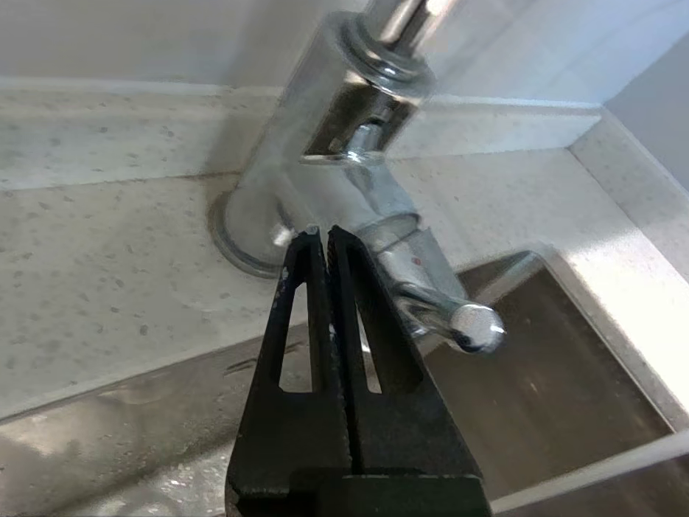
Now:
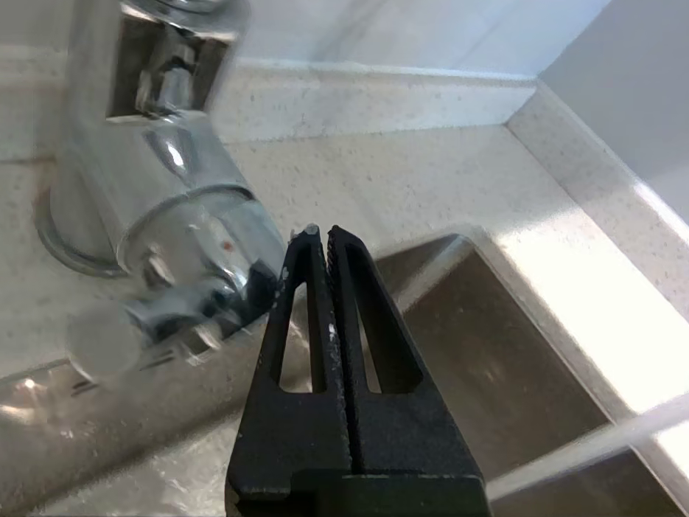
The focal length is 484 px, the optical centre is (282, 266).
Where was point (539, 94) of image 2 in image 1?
[603, 122]
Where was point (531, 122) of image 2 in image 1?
[596, 148]
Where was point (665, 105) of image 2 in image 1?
out of view
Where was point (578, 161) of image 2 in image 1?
[640, 187]
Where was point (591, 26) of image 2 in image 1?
[662, 63]
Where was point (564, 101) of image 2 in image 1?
[630, 131]
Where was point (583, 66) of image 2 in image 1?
[651, 100]
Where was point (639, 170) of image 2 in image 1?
out of view
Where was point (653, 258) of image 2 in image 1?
out of view
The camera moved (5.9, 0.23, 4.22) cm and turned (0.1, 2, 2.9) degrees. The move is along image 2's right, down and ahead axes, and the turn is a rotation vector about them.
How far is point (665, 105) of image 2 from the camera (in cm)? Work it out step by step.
Same point in image 1: out of view, so can't triangulate
Depth by eye ≈ 38.4 cm
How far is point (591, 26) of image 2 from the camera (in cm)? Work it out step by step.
Same point in image 1: (662, 63)
Lens distortion: small
With the camera's turn undone = (662, 63) rotated by (-0.1, -2, -2.9) degrees = (625, 51)
Shift in x = 625 - 591 = 34 px
Pixels from centre = 625 - 282 = 343 px
Depth = (focal length * move right - pixels from centre * move ahead) / shift = (484 * 5.9 - 343 * 4.22) / 34 = (2855.6 - 1447.46) / 34 = 1408.14 / 34 = 41.4 cm
